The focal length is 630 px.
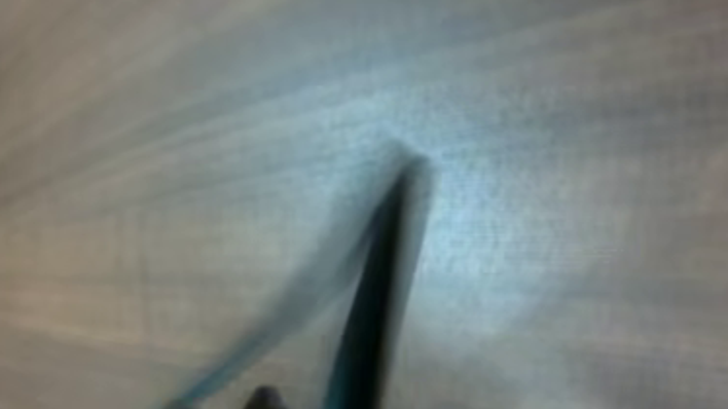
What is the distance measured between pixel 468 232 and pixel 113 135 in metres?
0.32

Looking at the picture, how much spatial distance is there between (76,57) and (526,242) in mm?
435

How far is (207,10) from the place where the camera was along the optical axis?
38.5 centimetres

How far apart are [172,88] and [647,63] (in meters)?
0.30

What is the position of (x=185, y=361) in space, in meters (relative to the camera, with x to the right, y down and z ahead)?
(-0.113, 0.099, 0.394)

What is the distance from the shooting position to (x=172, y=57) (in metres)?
0.41

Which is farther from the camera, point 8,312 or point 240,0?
point 8,312

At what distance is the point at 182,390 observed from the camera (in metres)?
0.40

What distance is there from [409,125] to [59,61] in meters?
0.41

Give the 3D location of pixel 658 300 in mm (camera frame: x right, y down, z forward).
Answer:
(94, 31, 210)

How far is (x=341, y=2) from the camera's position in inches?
12.10

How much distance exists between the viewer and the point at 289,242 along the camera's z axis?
1.083 ft

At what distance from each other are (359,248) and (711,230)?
0.481 feet

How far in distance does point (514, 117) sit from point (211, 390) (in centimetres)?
24.5

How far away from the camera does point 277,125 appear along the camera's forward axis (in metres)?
0.34

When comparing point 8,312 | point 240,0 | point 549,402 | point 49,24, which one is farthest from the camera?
point 8,312

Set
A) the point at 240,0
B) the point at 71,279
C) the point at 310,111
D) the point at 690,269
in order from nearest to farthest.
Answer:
the point at 690,269 → the point at 310,111 → the point at 240,0 → the point at 71,279

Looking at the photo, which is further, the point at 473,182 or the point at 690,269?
the point at 473,182

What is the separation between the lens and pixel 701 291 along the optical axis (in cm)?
20.2

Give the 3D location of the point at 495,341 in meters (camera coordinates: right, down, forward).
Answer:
(0.050, 0.053, 0.249)

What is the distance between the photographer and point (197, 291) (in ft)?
1.27

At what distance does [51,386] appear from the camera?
1.769 ft

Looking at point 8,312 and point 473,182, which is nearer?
point 473,182
